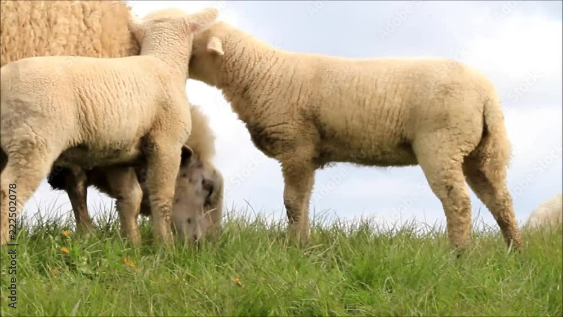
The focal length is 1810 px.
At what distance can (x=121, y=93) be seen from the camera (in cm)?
1134

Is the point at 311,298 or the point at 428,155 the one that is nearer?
the point at 311,298

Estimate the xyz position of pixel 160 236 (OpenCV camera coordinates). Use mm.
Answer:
(-815, 525, 12211)

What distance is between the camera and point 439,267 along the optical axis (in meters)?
11.4

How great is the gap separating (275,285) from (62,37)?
3.37 m

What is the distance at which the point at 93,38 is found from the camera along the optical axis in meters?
13.2

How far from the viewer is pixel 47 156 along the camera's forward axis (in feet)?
34.1

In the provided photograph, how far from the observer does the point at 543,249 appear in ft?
44.9

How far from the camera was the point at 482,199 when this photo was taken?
14125 millimetres

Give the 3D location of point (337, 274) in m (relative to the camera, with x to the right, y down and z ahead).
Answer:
(0.35, 0.72, 11.22)

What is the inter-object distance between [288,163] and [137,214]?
45.6 inches

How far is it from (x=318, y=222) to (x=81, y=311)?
4.54 metres

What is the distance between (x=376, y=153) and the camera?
1323 centimetres

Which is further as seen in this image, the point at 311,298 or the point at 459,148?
the point at 459,148

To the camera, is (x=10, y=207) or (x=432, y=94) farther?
(x=432, y=94)

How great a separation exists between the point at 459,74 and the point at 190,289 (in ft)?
11.3

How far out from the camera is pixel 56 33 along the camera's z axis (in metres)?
12.8

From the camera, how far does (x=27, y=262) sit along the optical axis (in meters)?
10.9

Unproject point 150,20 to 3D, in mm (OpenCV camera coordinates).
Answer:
(-973, -1025, 13445)

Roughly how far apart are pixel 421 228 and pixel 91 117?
169 inches

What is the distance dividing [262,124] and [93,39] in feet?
4.62
